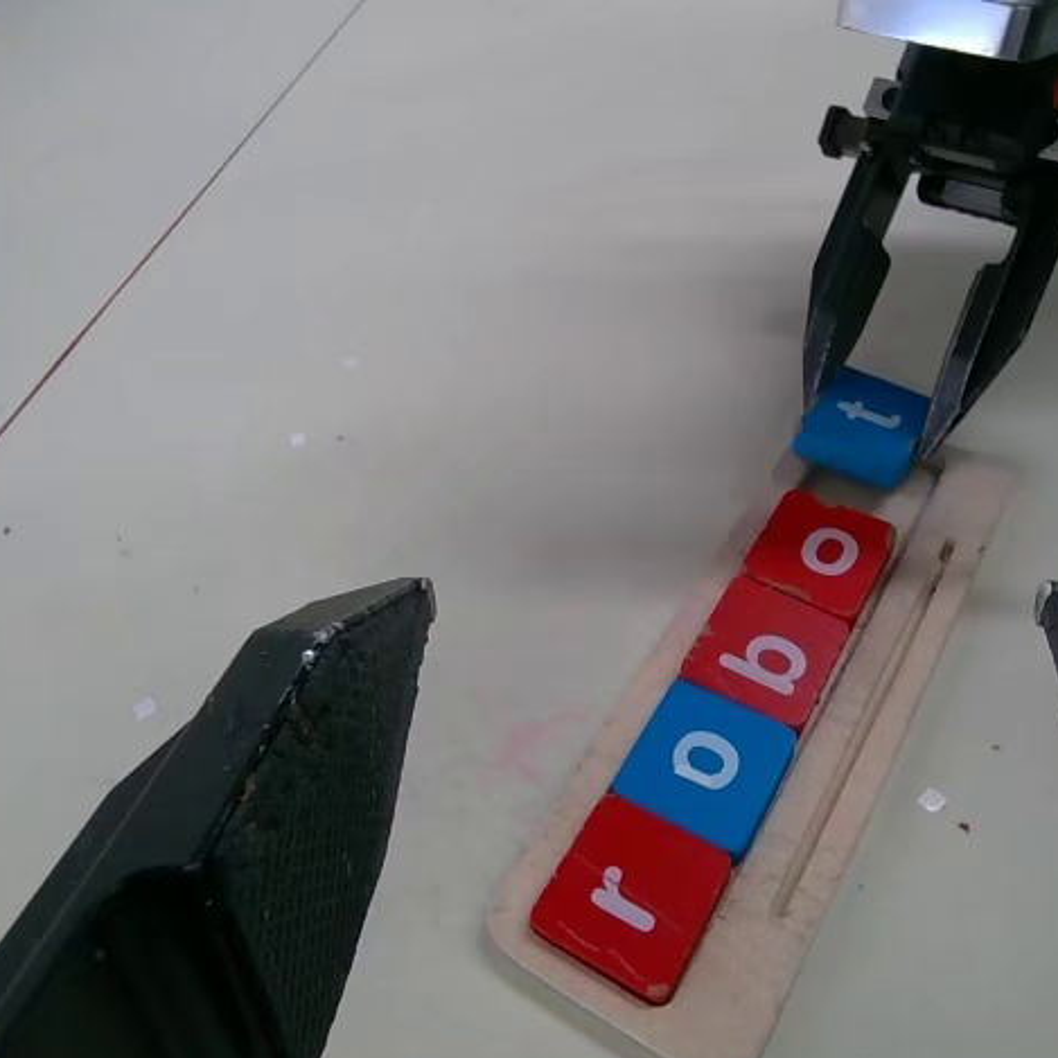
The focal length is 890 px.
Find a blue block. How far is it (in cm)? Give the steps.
Pixel: (709, 761)
Edges: (646, 728), (772, 800)
Apparent size = √((772 − 646)² + (800 − 728)²) = 145 px
Physical size ≈ 3.0 cm
Distance = focal length × physical size / apparent size = 890 × 3.0 / 145 = 18.4 cm
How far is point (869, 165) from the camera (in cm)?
23.3
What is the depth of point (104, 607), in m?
0.216
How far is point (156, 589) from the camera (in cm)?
21.9
